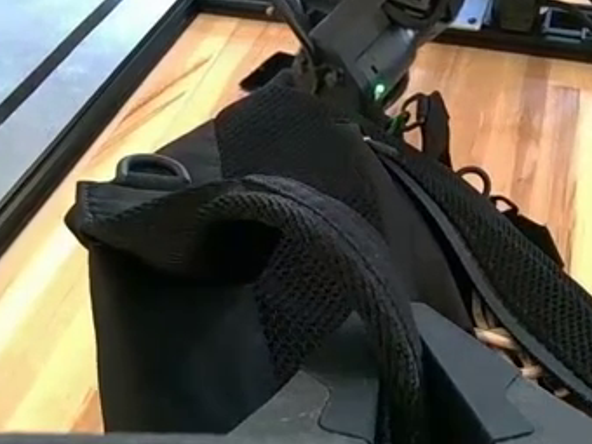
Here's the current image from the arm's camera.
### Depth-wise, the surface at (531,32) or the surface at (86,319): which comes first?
The surface at (86,319), it seems.

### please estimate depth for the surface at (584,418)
About 0.060 metres.

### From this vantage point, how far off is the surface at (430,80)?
Depth: 0.580 metres.

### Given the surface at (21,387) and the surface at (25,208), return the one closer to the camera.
That's the surface at (21,387).

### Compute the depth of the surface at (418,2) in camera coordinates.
That's 0.344 metres.

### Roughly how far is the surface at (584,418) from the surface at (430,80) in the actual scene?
Looks like 0.558 metres.

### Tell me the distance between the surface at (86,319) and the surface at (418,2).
It's about 0.332 metres.

